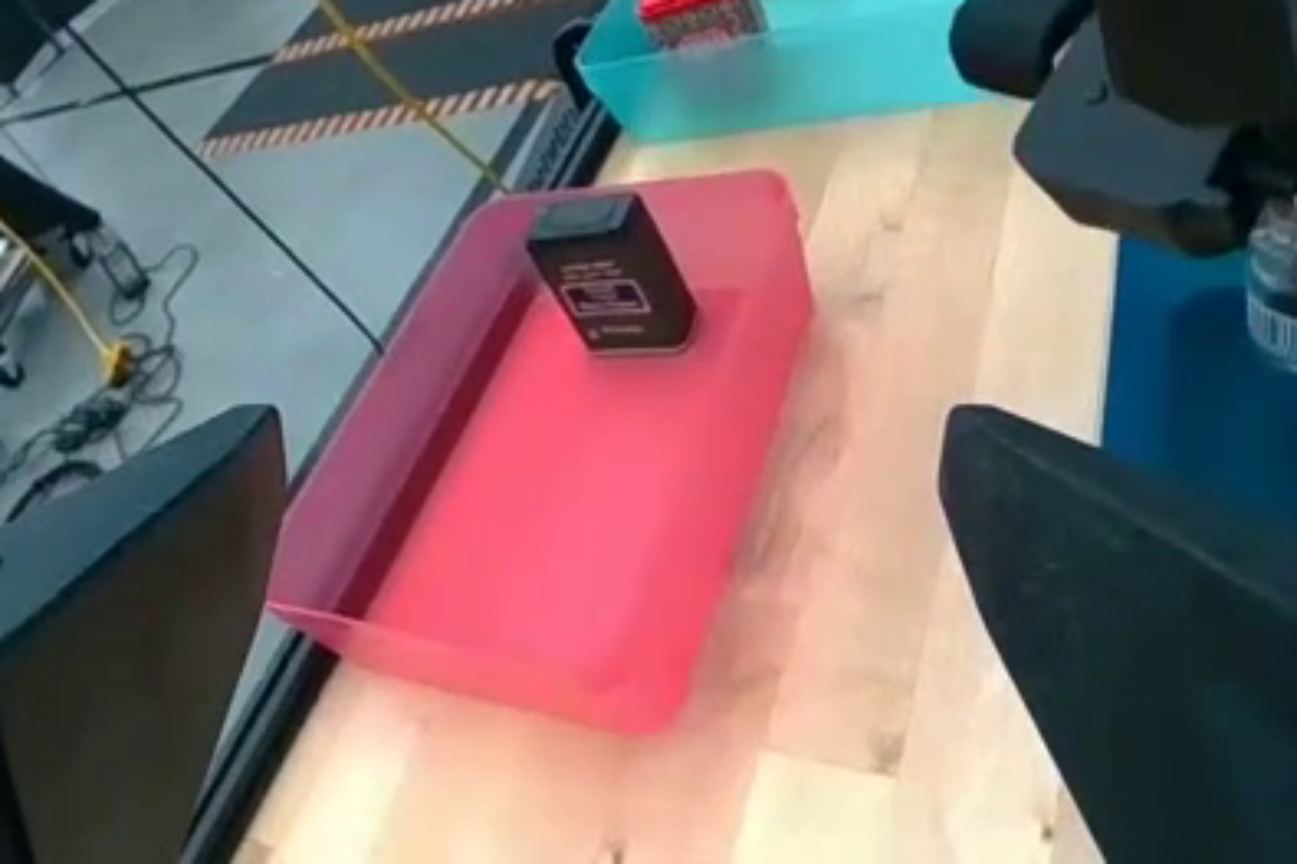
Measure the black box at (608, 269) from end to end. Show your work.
Actual size ≈ 8.8 cm
Edges: (571, 200), (652, 351)
Size in the image = √((652 - 571)² + (351 - 200)²) = 171 px
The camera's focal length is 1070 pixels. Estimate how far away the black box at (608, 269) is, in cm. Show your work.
Distance = focal length × actual size / size in the image = 1070 × 8.8 / 171 = 55.1 cm
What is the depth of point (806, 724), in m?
0.370
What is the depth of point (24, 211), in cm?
314.8
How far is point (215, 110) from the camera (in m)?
3.812
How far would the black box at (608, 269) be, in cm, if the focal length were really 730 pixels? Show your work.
Distance = focal length × actual size / size in the image = 730 × 8.8 / 171 = 37.6 cm
